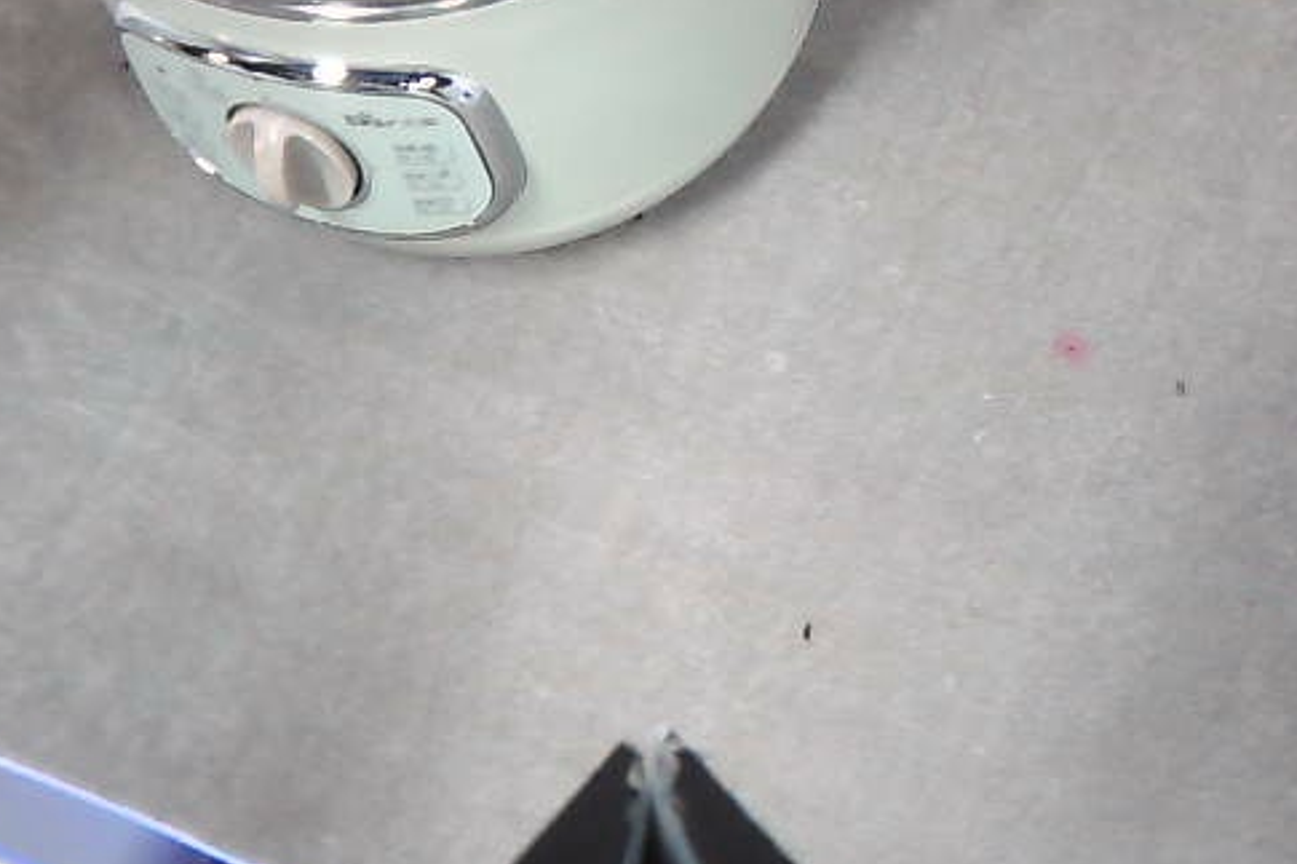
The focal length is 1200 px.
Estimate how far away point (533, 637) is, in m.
0.395
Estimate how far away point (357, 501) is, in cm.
41.3
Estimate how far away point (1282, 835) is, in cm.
36.1
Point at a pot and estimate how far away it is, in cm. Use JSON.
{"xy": [458, 89], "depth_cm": 32.9}
